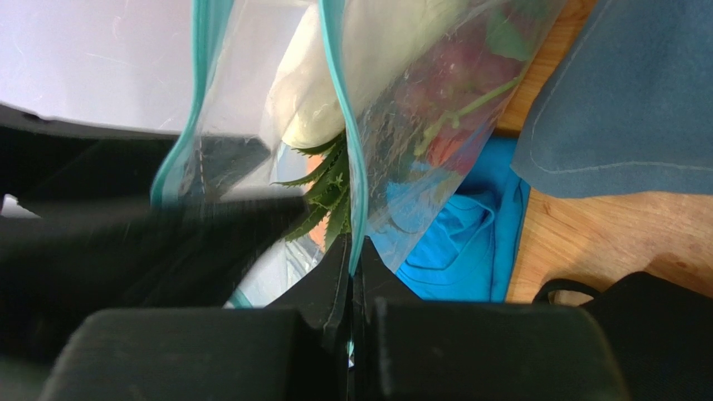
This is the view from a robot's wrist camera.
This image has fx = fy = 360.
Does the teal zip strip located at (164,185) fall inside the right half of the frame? no
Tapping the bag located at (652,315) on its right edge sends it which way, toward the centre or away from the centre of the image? toward the centre
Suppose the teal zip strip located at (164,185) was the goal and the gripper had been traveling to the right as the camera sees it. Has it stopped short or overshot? overshot
